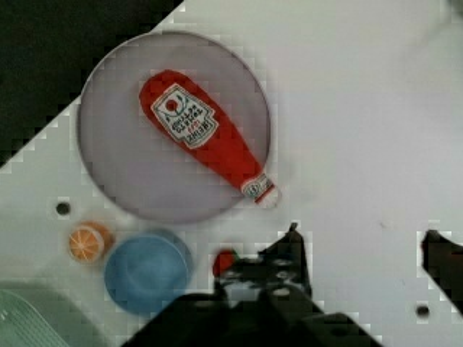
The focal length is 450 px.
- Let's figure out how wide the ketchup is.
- ~62 mm
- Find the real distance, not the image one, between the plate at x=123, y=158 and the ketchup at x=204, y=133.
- ~116 mm
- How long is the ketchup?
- ~213 mm
